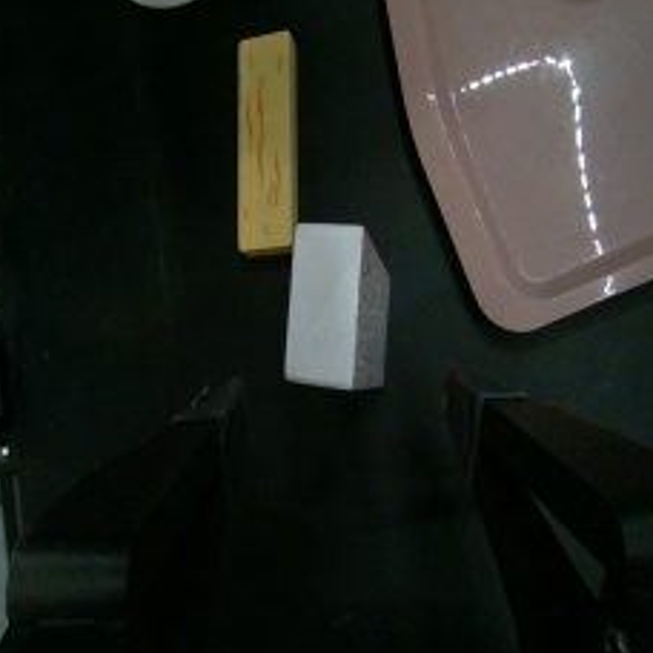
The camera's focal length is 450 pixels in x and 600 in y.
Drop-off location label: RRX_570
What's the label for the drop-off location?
RRX_570
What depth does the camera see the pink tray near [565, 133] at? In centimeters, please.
About 18.9 cm.
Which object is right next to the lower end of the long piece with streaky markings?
the white and grey block
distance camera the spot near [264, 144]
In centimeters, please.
About 21.2 cm.
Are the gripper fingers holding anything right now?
No, the gripper fingers are open and empty.
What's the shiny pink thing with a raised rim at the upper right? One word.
Tray
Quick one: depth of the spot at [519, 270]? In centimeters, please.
About 19.1 cm.
